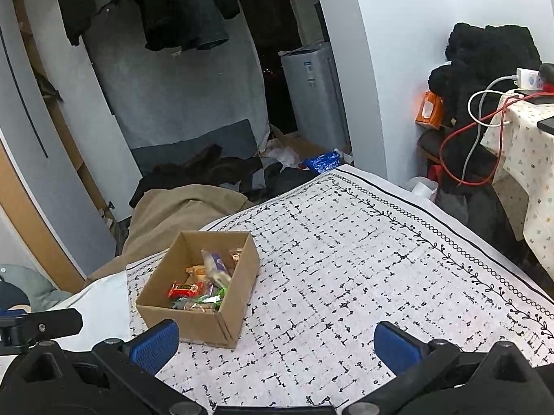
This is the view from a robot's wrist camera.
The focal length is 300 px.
Query: In the real world, how wide is the cardboard box at (218, 328), in inches? No need to be exact.
Result: 7 in
Query: camera to the cardboard box at (218, 328) distance pls
(Unit: inches) No need to be exact.
Result: 17 in
